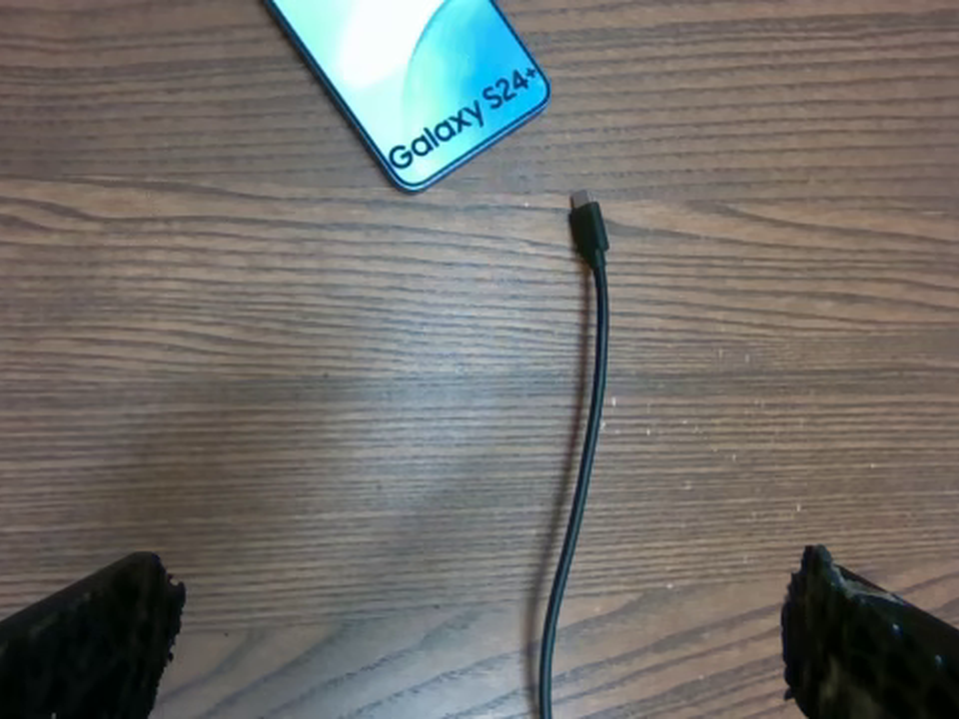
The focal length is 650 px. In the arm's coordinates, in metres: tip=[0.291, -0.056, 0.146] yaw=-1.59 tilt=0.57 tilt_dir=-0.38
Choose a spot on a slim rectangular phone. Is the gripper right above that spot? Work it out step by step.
Slim rectangular phone: pixel (422, 62)
Where the gripper would land: (395, 475)
Error right in the image ≈ 0.006 m
Error up in the image ≈ 0.159 m
Image right, in the arm's axes = (cos(yaw), sin(yaw)) = (cos(-1.59), sin(-1.59)) = (-0.019, -1.000)
Image up, in the arm's axes = (-sin(yaw), cos(yaw)) = (1.000, -0.019)
Move = error right · image right + error up · image up = 0.006 · (-0.019, -1.000) + 0.159 · (1.000, -0.019) = (0.159, -0.009) m
Target = tip + move = (0.291, -0.056) + (0.159, -0.009) = (0.450, -0.065) m
Distance to move = √(0.159² + (-0.009)²) = 0.159 m
Lined up (within 0.02 m)? 0.159 ≥ 0.02, so no
